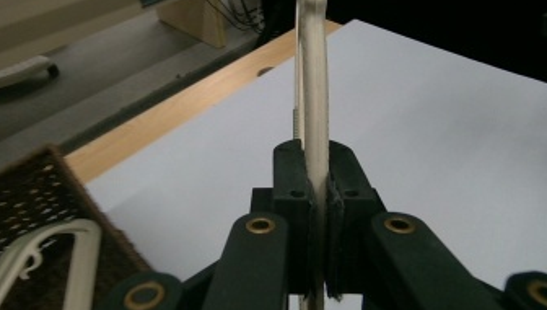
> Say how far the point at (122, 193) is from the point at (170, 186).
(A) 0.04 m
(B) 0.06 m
B
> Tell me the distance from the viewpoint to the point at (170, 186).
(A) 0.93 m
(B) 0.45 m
B
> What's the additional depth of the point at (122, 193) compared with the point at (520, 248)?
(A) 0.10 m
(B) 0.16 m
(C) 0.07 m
C
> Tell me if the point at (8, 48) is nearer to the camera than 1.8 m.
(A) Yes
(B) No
A
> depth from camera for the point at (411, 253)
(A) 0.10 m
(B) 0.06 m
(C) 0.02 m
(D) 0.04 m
B
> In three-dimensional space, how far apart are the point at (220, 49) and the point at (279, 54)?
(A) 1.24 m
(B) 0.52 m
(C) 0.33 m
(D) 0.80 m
A
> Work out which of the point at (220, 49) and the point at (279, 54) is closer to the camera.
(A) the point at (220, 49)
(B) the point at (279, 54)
B
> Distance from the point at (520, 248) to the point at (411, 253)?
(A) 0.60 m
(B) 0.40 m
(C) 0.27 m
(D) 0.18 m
B
